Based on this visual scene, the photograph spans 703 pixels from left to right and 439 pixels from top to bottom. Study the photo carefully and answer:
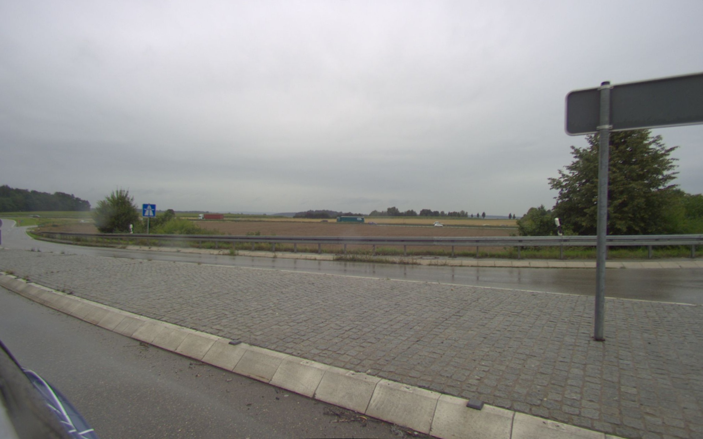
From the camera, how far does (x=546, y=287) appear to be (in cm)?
1172

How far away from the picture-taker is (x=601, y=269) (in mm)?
10384

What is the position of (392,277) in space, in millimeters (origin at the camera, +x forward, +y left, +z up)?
(13750, -1760, -2168)

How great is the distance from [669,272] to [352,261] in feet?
30.2

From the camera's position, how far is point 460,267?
38.8 feet

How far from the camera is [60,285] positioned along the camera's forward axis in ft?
24.6

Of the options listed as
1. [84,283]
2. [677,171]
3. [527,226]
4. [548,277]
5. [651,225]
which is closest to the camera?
[84,283]

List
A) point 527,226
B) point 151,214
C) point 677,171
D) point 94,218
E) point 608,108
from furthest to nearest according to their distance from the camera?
point 94,218, point 151,214, point 527,226, point 677,171, point 608,108

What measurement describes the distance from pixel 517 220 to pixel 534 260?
8519 mm

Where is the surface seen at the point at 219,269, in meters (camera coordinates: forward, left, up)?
(9.42, 3.27, -1.29)

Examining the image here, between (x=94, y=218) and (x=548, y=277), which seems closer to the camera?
(x=548, y=277)

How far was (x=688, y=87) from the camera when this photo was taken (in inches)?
133

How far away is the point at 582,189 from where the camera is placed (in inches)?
638

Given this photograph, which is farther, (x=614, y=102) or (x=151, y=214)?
(x=151, y=214)

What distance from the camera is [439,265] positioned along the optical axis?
1220 centimetres

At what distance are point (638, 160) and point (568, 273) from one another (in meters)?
8.83

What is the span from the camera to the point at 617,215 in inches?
580

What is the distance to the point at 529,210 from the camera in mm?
20137

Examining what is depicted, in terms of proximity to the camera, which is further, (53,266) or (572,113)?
(53,266)

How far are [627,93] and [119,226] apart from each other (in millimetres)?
41598

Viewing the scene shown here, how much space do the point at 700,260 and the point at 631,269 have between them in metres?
2.37

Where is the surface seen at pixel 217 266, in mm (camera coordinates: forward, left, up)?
(10276, 3607, -1330)

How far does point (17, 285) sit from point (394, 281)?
10.7 meters
